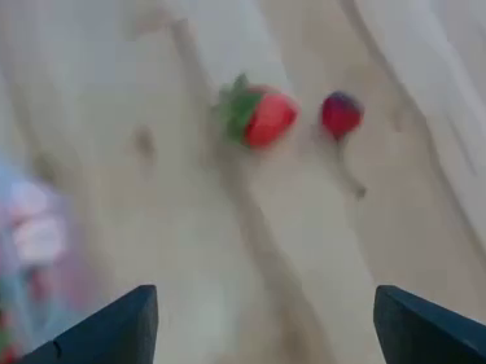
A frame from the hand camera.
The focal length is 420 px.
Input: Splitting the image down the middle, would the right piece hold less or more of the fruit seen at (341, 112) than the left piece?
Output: more
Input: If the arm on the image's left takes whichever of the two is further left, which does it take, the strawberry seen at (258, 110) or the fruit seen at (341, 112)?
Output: the strawberry
